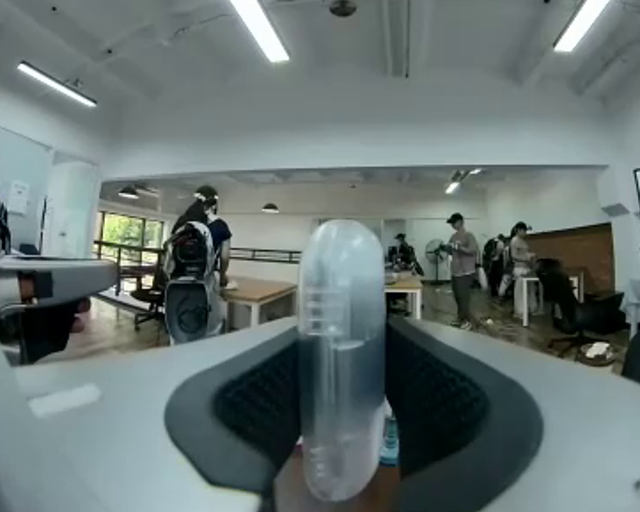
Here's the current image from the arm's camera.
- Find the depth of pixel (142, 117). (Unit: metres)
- It's 3.846 m away.
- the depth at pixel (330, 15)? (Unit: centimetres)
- The depth is 198.8 cm.
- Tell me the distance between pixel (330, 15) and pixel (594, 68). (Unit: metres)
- I'd say 3.140 m.
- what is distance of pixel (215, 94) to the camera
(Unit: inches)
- Somewhere near 133.7 in.
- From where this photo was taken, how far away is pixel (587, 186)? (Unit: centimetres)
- Looks like 265.9 cm.
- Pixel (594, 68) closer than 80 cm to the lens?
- No.
